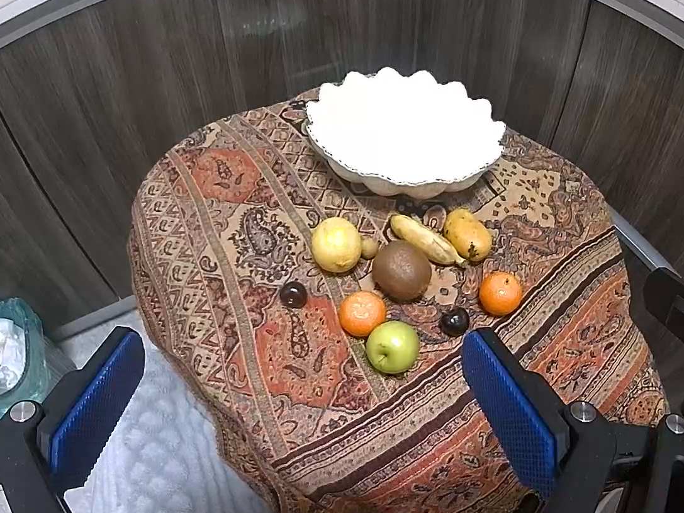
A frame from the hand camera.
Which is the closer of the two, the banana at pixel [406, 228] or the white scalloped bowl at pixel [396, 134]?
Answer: I'd say the banana.
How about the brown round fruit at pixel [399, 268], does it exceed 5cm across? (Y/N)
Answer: Y.
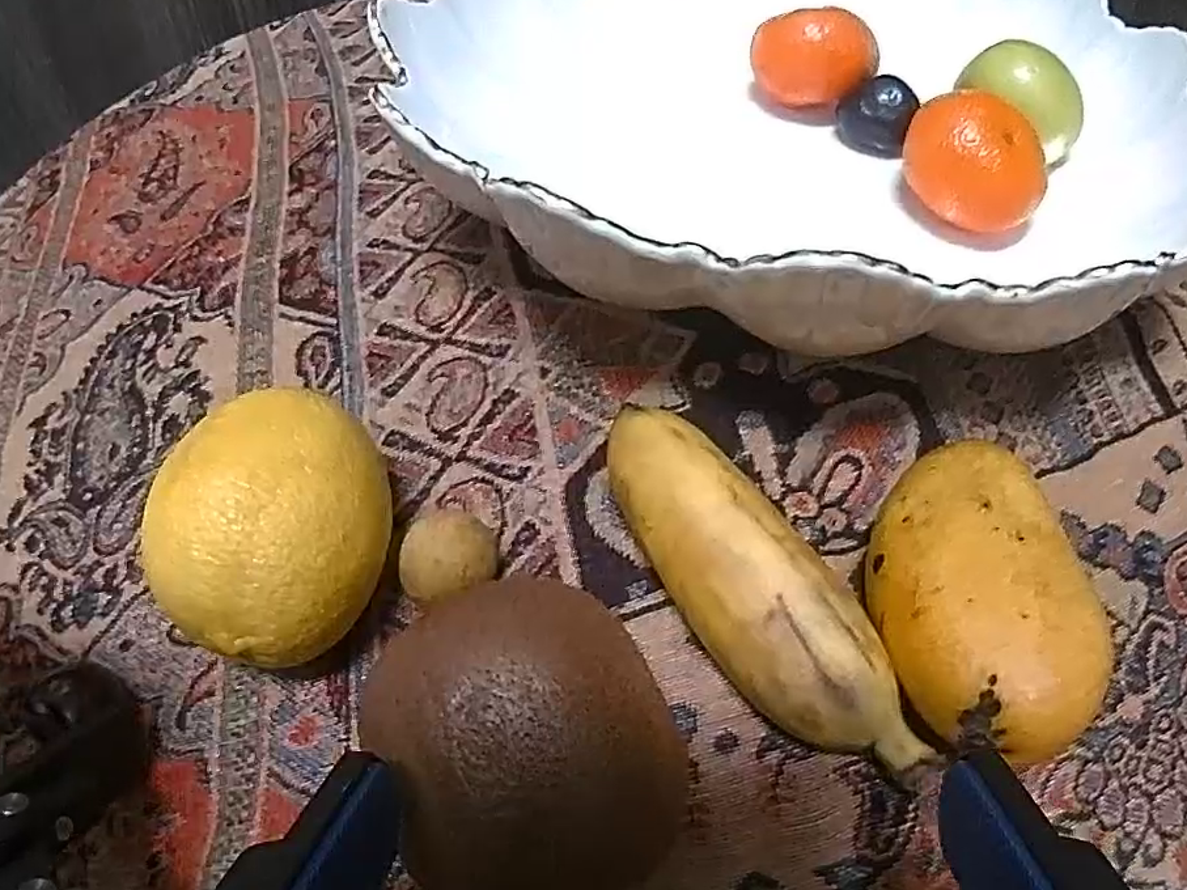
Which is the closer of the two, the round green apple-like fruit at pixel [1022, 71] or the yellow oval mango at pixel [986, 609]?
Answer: I'd say the yellow oval mango.
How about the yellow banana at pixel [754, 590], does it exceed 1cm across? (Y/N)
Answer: Y.
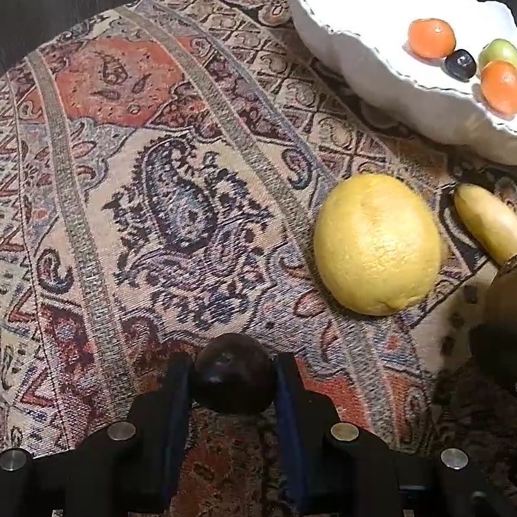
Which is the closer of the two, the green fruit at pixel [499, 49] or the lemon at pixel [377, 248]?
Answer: I'd say the lemon.
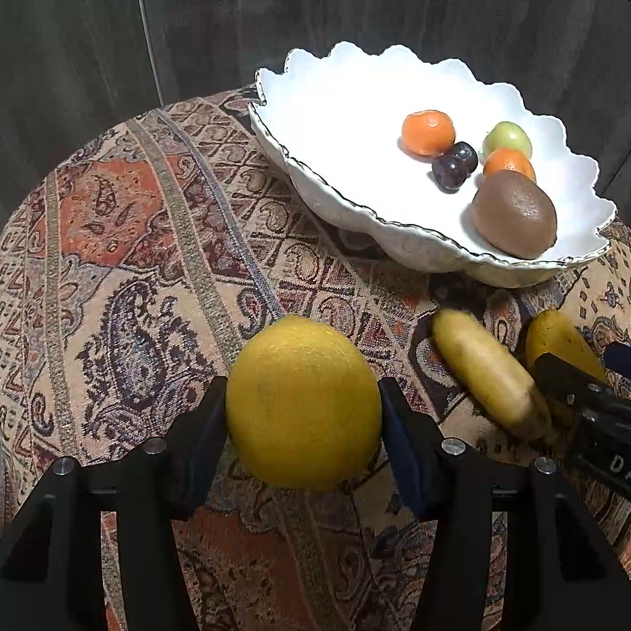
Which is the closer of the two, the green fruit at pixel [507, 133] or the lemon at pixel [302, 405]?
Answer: I'd say the lemon.
